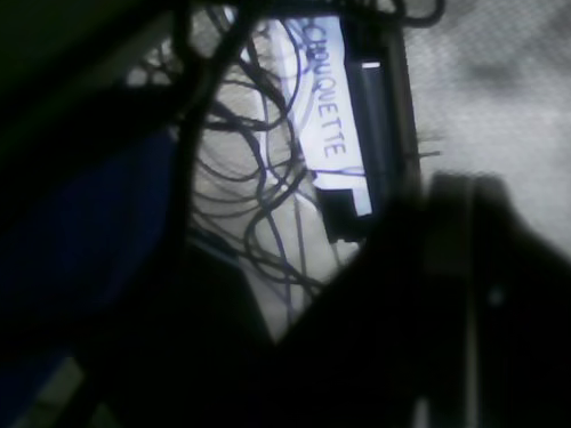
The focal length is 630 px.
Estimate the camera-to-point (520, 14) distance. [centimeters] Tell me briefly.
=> 54.9 cm, roughly.
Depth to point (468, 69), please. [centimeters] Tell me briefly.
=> The depth is 58.8 cm.
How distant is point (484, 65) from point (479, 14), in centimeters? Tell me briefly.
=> My estimate is 4.7 cm.
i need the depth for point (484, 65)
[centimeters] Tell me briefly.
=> About 58.1 cm.
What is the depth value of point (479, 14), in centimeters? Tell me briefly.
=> That's 56.0 cm.
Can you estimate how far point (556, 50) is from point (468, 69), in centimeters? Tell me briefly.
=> About 8.5 cm.
